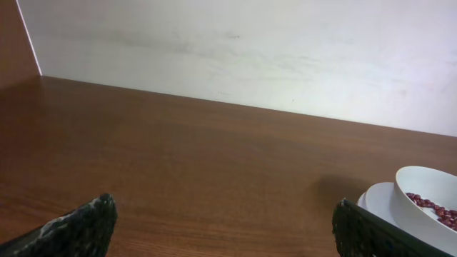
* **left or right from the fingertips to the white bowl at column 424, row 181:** right
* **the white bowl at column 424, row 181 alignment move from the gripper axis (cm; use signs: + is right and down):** 26.1, 12.6
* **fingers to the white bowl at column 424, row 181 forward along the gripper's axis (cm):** 17.4
